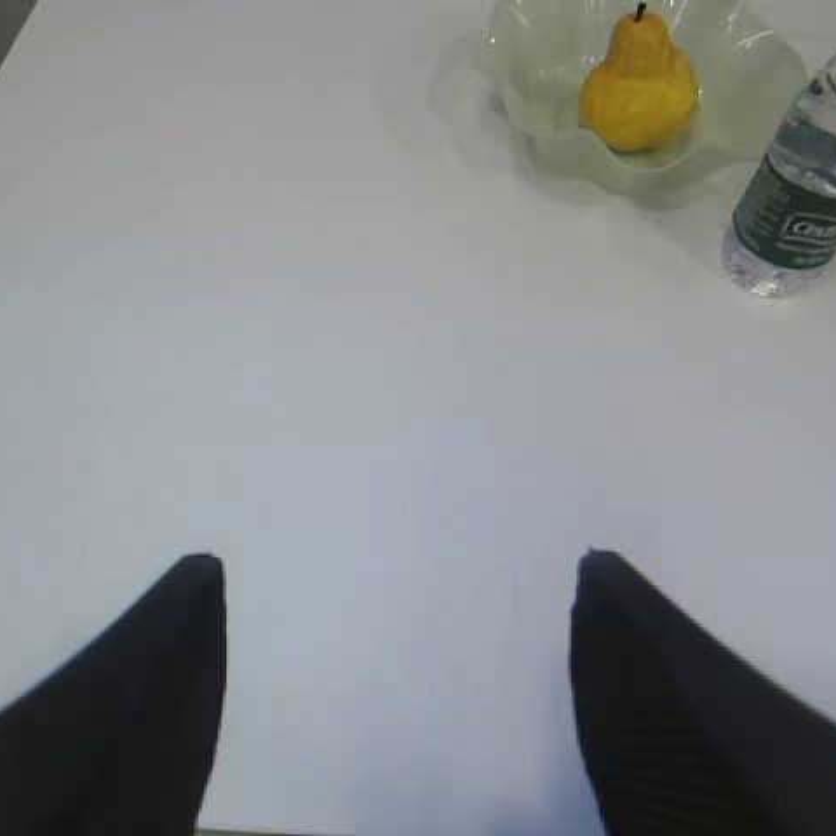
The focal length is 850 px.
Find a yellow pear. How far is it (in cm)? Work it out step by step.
Pixel: (640, 100)
Edges: (606, 56), (684, 127)
Apparent span = sqrt((684 - 606)**2 + (127 - 56)**2) = 105 px
Real span ~ 7.0 cm
Distance from the camera = focal length * real span / apparent span = 850 * 7.0 / 105 = 56.7 cm
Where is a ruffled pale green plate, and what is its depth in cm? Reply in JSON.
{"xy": [540, 47], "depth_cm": 61.5}
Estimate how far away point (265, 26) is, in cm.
66.0
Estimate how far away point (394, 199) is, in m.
0.552
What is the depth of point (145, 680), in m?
0.086
